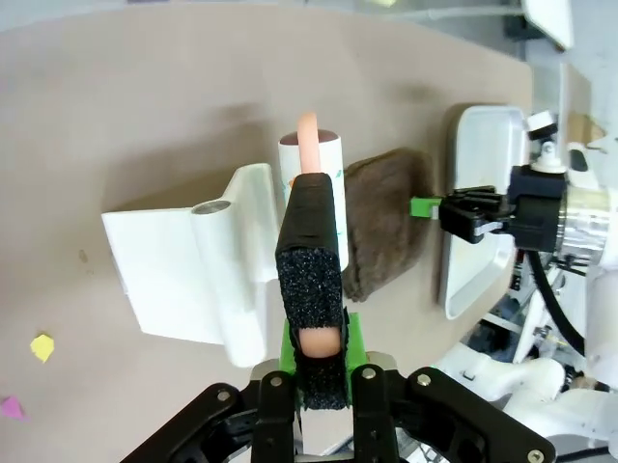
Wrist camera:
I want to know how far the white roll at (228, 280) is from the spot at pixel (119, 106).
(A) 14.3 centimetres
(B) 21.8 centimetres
(A)
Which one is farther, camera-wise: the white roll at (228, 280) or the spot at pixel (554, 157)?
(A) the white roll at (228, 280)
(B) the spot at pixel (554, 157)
(B)
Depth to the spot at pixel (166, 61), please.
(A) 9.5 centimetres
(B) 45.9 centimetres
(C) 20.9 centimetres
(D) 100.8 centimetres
(C)
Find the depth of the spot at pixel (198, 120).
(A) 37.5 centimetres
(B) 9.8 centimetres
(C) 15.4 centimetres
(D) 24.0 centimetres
(D)
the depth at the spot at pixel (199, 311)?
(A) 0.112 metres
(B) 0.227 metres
(B)
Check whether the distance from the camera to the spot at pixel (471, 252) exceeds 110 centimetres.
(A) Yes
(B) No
(B)
